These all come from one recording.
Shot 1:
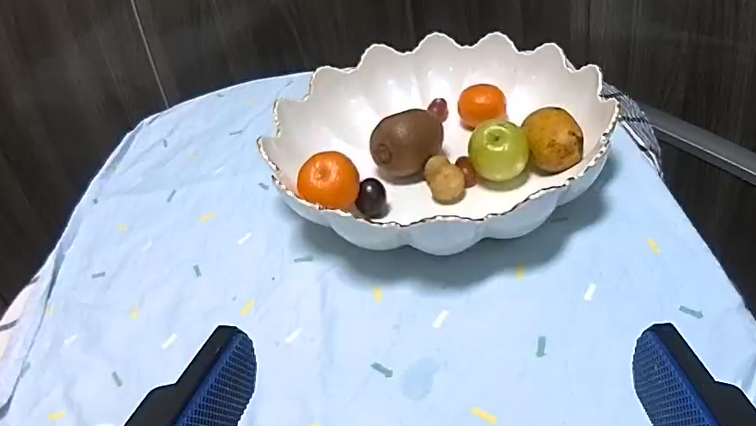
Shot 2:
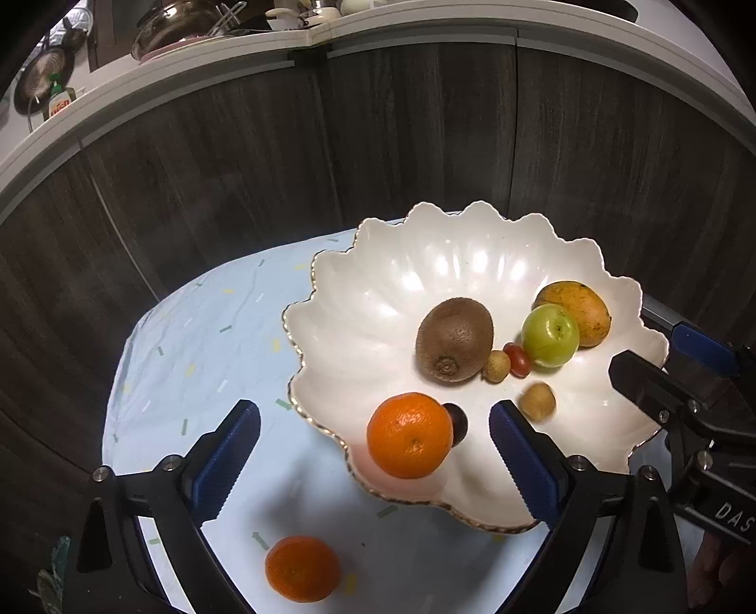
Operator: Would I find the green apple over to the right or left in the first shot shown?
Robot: right
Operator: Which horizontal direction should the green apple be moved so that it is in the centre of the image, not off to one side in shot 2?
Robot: left
